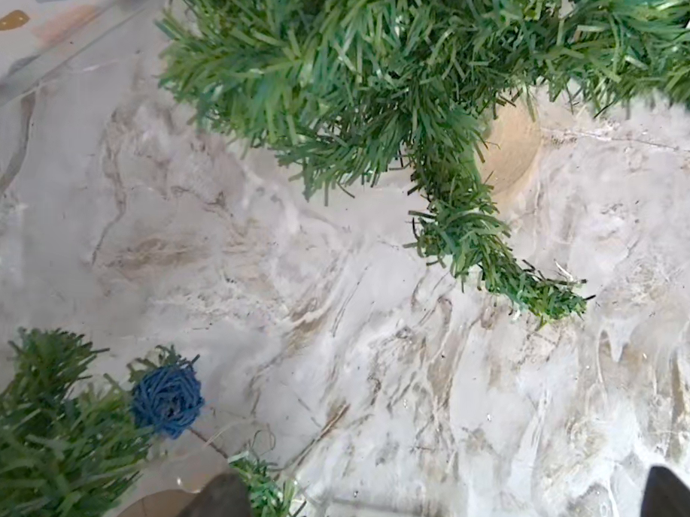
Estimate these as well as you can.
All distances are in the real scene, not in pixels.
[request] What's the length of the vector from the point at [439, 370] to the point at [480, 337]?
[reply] 1.5 in
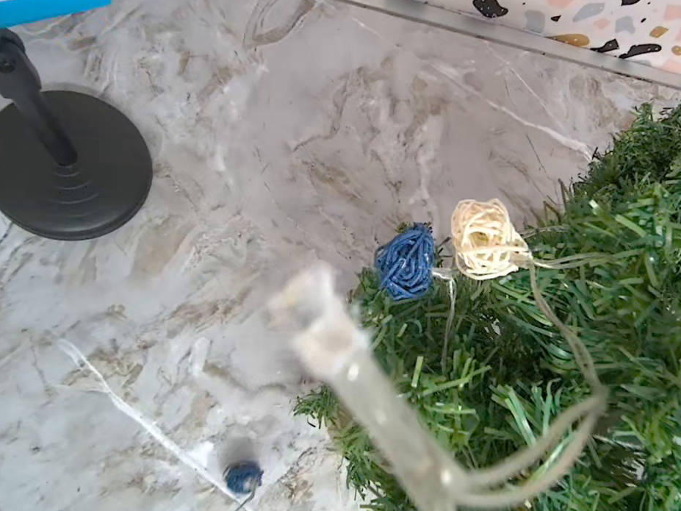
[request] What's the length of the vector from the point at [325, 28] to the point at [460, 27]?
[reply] 6.6 in
